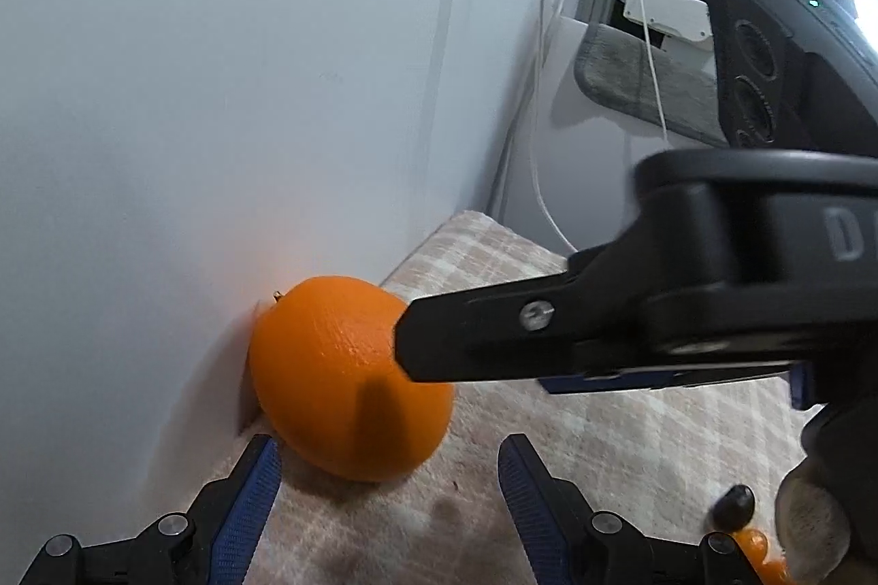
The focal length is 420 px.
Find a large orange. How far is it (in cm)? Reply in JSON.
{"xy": [331, 389], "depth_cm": 12.0}
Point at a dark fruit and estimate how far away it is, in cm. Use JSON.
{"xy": [725, 517], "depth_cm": 14.5}
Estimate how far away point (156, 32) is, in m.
0.057
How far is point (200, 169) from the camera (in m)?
0.088
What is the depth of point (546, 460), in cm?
16.9
